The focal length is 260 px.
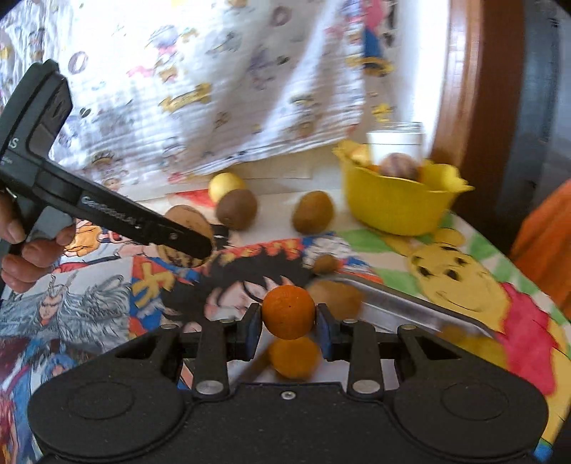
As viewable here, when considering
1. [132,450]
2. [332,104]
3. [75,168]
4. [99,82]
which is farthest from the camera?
[332,104]

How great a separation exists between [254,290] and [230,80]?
0.882 feet

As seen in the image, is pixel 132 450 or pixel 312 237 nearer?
pixel 132 450

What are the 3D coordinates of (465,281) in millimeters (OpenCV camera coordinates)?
(230, 46, 291)

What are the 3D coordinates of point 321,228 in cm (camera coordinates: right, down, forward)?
(4.4, -2.3, 34.9)

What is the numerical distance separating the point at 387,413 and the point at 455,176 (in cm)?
42.7

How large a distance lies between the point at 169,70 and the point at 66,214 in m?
0.242

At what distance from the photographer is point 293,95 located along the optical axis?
34.9 cm

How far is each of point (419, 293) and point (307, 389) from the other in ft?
0.845

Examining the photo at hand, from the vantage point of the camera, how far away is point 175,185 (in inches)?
14.78

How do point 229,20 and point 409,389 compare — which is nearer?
point 409,389

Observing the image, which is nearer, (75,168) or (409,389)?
(409,389)

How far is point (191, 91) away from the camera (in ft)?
0.931

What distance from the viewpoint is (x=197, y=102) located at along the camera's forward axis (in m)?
0.297

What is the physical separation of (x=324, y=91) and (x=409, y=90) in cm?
20.5

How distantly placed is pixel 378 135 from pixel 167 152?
0.943ft

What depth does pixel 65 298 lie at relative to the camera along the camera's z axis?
0.208 meters

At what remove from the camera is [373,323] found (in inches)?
9.12

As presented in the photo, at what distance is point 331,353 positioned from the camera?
0.312 ft

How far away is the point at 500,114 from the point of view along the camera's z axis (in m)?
0.361

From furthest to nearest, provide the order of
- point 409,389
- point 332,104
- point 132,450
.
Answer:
point 332,104 > point 409,389 > point 132,450

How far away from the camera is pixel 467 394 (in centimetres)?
4.5

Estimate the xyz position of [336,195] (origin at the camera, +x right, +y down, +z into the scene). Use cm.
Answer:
(8.6, -9.1, 46.7)
